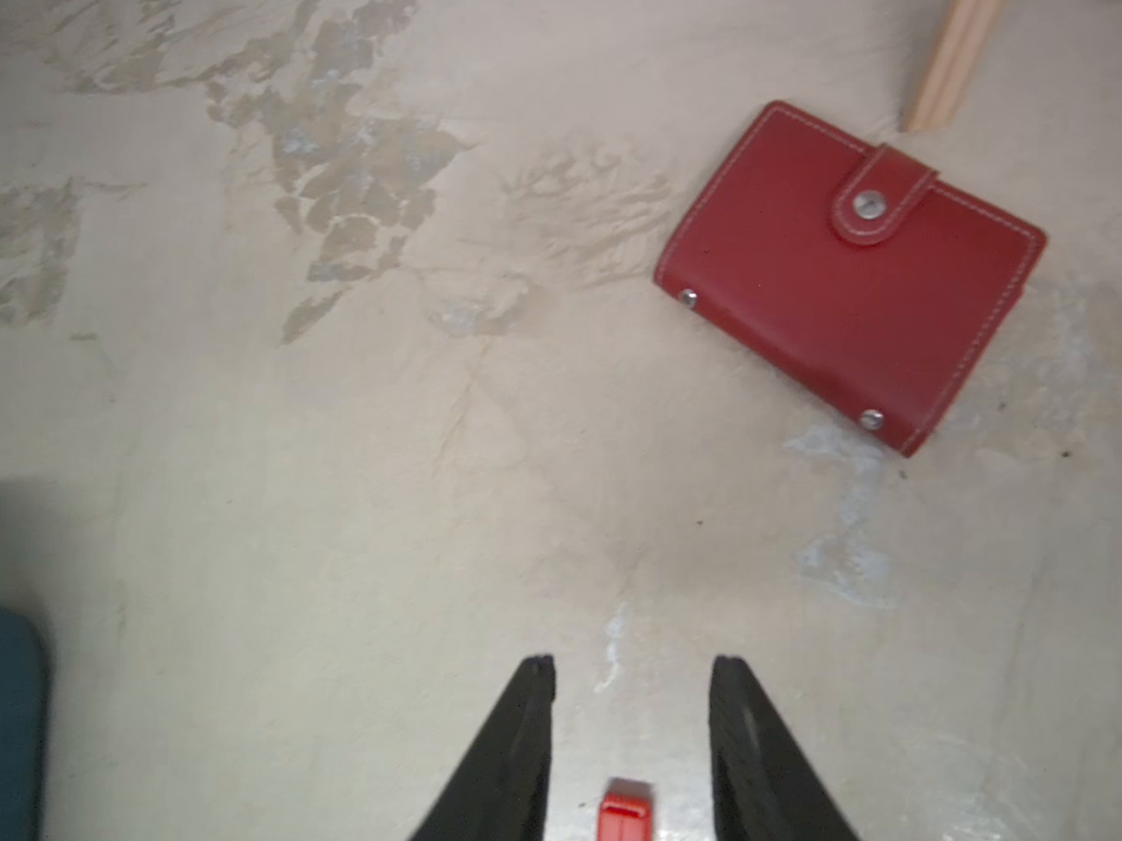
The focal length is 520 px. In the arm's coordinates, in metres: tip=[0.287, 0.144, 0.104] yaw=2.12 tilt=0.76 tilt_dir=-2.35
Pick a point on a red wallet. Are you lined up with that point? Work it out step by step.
Red wallet: at (854, 267)
Where the gripper would land, going straight down: (690, 624)
Error right in the picture ≈ 0.060 m
Error up in the picture ≈ 0.110 m
Picture right, in the arm's axes = (cos(yaw), sin(yaw)) = (cos(2.12), sin(2.12)) = (-0.522, 0.853)
Picture up, in the arm's axes = (-sin(yaw), cos(yaw)) = (-0.853, -0.522)
Move = error right × picture right + error up × picture up = 0.060 × (-0.522, 0.853) + 0.110 × (-0.853, -0.522) = (-0.125, -0.006) m
Goal = tip + move = (0.287, 0.144) + (-0.125, -0.006) = (0.162, 0.138) m
Length of the move = √((-0.125)² + (-0.006)²) = 0.125 m
Lined up (within 0.02 m)? 0.125 ≥ 0.02, so no
